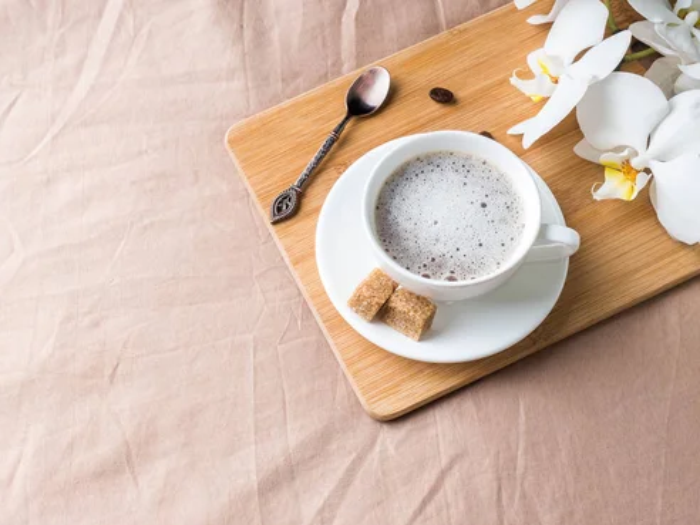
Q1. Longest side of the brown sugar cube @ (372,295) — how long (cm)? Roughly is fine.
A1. 3 cm end to end.

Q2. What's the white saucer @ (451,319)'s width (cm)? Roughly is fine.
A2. Around 13 cm, I'd say.

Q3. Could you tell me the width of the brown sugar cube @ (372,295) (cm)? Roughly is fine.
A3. I'd estimate 2 cm.

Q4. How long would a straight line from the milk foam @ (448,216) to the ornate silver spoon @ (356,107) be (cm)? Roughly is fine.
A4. My estimate is 11 cm.

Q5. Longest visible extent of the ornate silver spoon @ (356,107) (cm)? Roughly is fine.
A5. It comes to about 12 cm.

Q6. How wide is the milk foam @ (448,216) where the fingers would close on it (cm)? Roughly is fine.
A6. 8 cm or so.

